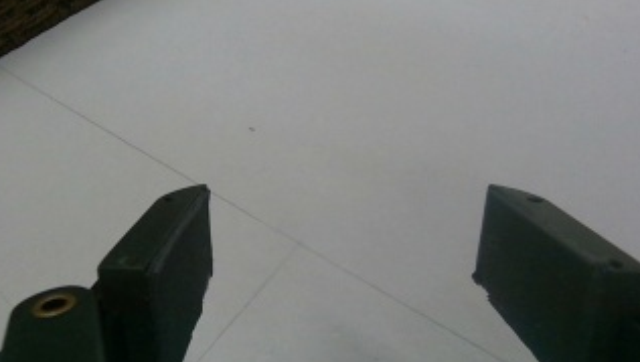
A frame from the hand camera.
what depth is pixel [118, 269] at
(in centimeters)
approx. 6.5 cm
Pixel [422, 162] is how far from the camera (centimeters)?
approx. 20.4 cm
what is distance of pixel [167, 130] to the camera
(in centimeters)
approx. 24.2 cm
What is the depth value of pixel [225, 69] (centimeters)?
approx. 27.3 cm
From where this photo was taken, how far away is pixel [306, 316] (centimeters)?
approx. 16.2 cm
